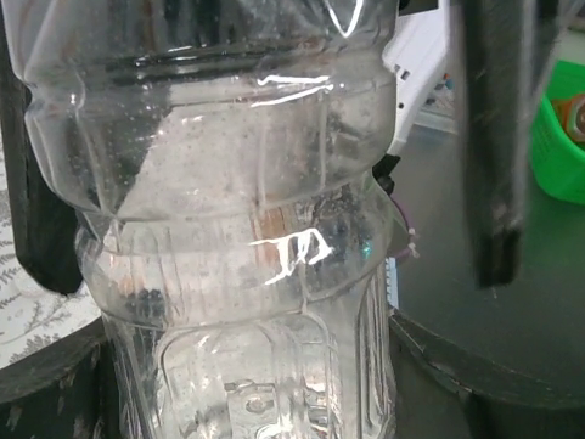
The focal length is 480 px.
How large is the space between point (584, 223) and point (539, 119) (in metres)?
0.160

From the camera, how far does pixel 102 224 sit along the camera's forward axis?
0.092 m

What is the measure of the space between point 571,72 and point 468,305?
0.487 m

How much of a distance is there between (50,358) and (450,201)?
64.0 cm

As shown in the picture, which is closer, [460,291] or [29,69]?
[29,69]

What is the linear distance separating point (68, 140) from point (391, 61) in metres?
0.410

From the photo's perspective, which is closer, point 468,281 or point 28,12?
point 28,12

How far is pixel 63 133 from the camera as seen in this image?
8.6 cm

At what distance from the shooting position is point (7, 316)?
421 millimetres

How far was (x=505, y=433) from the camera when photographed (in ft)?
0.212

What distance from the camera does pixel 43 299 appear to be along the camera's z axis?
44.1 centimetres

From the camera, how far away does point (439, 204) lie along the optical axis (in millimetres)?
667

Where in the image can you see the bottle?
[248,252]

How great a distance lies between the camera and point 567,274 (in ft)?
2.066

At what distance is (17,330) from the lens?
0.416m

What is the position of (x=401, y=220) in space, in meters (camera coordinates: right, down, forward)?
(0.141, 0.002, 0.630)

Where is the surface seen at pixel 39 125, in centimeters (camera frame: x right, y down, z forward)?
(-4.5, -1.7, 8.2)
